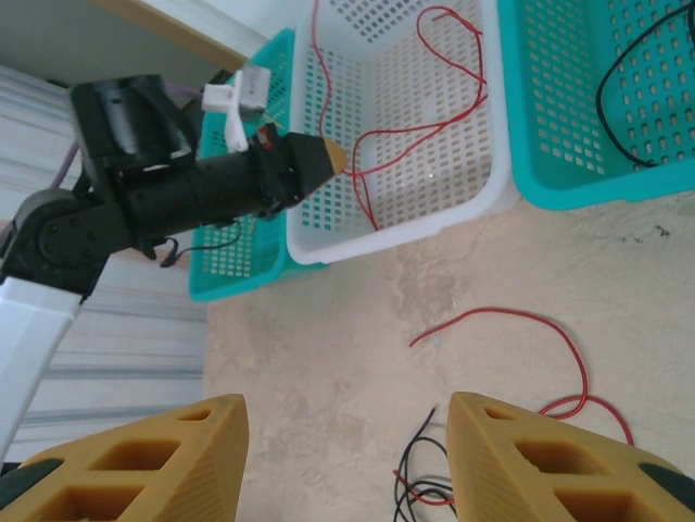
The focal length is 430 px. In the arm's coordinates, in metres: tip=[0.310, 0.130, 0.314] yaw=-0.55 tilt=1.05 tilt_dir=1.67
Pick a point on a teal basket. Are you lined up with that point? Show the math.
Teal basket: pixel (560, 44)
Spot straight below the gripper: (671, 398)
Offset right in the image ≈ -0.013 m
Offset up in the image ≈ 0.269 m
Image right, in the arm's axes = (cos(yaw), sin(yaw)) = (cos(-0.55), sin(-0.55)) = (0.853, -0.523)
Image up, in the arm's axes = (-sin(yaw), cos(yaw)) = (0.523, 0.853)
Move = offset right × image right + offset up × image up = -0.013 × (0.853, -0.523) + 0.269 × (0.523, 0.853) = (0.130, 0.236) m
New position = tip + move = (0.310, 0.130) + (0.130, 0.236) = (0.440, 0.366) m
Distance to move = √(0.130² + 0.236²) = 0.269 m
Lined up (within 0.02 m)? 0.269 ≥ 0.02, so no
